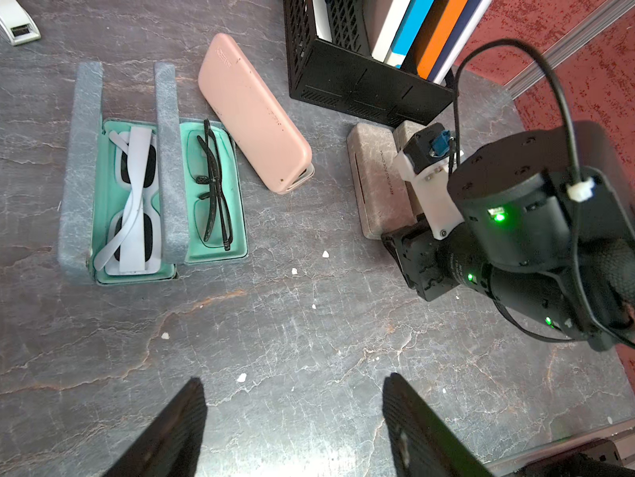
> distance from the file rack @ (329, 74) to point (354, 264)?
about 9.8 inches
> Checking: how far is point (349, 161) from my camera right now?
about 16.1 inches
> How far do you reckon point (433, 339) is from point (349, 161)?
about 10.1 inches
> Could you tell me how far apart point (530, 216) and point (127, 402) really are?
about 12.1 inches
